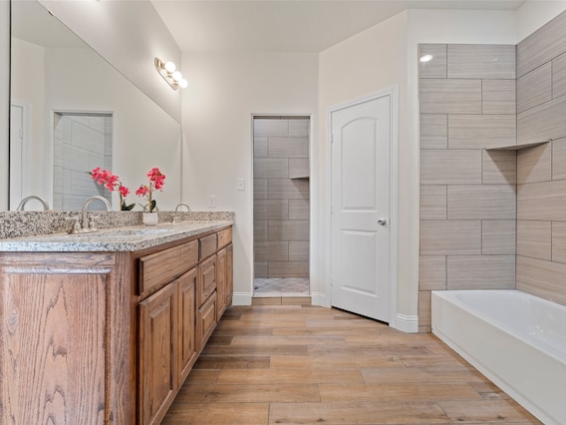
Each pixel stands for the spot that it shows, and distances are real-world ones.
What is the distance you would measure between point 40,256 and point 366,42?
108 inches

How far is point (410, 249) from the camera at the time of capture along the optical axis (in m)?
2.39

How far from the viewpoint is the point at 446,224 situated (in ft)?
7.83

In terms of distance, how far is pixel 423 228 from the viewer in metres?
2.38

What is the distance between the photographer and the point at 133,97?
6.87 feet

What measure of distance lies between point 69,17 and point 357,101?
6.79 ft

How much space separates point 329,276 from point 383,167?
3.74 feet

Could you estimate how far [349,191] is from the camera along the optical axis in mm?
2768

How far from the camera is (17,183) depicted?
118 centimetres

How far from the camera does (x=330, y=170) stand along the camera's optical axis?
2902 millimetres

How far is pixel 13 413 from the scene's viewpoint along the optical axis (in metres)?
0.98

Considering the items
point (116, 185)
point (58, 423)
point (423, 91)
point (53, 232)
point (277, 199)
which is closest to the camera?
point (58, 423)

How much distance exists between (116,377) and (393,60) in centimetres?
268

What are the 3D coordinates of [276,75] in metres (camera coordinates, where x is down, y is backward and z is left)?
(-1.35, -3.04, 0.06)

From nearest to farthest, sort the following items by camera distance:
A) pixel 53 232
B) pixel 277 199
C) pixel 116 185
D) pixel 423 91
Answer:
pixel 53 232
pixel 116 185
pixel 423 91
pixel 277 199

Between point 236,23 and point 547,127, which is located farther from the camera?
point 236,23

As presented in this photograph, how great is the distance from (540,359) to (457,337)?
640mm

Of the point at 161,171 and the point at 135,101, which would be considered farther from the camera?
the point at 161,171

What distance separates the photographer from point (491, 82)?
2375 millimetres

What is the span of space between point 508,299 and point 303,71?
263 cm

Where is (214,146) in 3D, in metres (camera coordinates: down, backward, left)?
(-0.65, -3.05, 0.67)

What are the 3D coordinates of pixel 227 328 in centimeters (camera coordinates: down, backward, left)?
(91, -243, 43)

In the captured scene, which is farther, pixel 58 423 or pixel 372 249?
pixel 372 249
